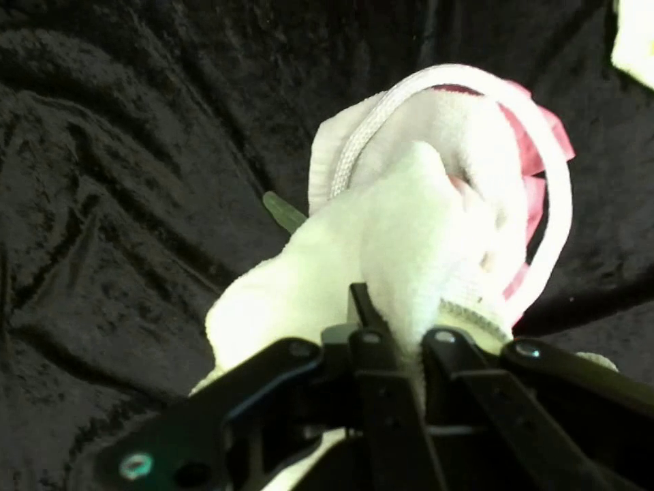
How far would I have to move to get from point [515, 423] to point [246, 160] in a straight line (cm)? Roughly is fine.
36 centimeters.
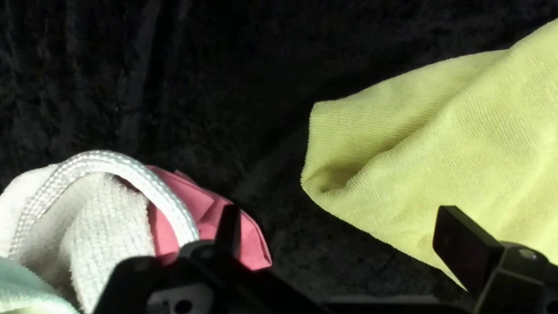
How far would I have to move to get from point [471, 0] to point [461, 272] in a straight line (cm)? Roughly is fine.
19 centimeters.
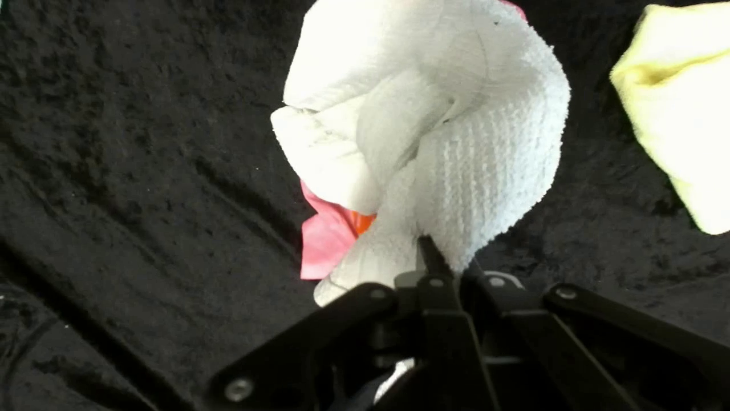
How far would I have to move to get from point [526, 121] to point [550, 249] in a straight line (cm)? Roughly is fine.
24 centimeters.
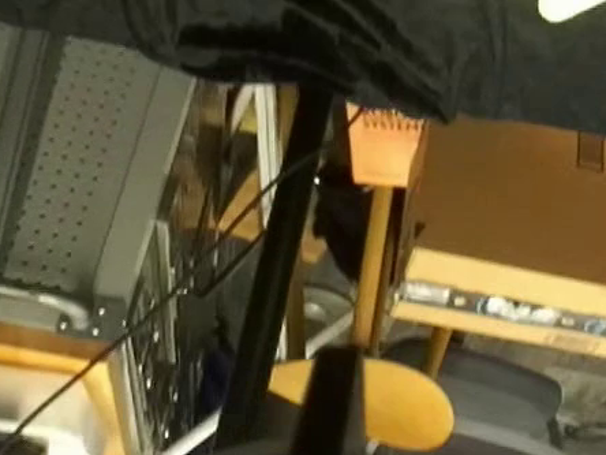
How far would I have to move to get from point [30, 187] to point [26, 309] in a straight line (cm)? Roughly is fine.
21 centimeters.
